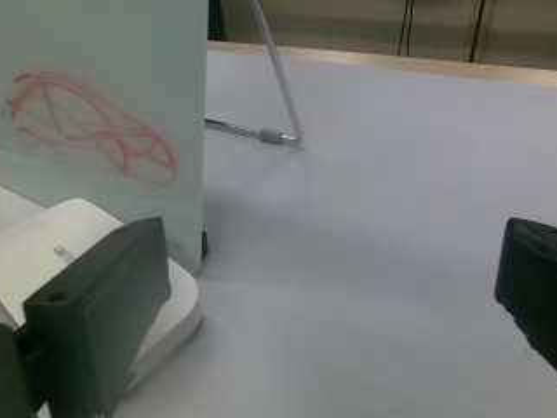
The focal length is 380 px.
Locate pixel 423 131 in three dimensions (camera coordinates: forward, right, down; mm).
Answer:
(304, 120, -64)

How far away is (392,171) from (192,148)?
14.8cm

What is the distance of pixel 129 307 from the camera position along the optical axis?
7.2 cm

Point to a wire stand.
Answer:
(282, 82)

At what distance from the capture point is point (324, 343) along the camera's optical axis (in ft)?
0.548

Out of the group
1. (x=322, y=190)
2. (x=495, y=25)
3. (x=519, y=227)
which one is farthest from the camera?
(x=495, y=25)

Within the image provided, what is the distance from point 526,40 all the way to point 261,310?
5.030 ft

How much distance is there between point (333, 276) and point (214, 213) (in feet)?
0.304

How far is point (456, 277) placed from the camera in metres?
0.187

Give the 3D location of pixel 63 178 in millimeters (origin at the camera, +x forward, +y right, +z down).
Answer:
(247, -137, -20)

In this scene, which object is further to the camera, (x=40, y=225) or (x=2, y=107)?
(x=2, y=107)

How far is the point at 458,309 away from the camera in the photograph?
0.174 metres

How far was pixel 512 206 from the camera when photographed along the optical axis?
224mm

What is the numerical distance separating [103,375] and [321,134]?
10.93 inches

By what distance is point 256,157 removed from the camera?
299mm

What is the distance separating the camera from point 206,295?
0.195 meters

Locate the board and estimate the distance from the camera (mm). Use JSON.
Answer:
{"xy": [93, 105], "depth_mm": 210}

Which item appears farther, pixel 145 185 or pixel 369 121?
pixel 369 121

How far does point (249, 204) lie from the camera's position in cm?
25.2
